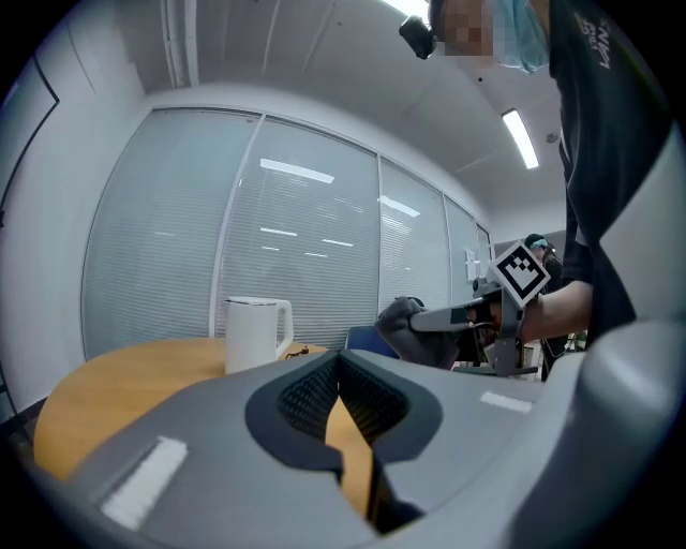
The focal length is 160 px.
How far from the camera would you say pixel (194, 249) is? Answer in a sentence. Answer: Pixel (194, 249) sits about 72 cm away.
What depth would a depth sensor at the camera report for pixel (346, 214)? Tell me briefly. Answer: Roughly 118 cm from the viewpoint.
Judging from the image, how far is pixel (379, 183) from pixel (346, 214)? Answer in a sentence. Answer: The distance is about 54 cm.
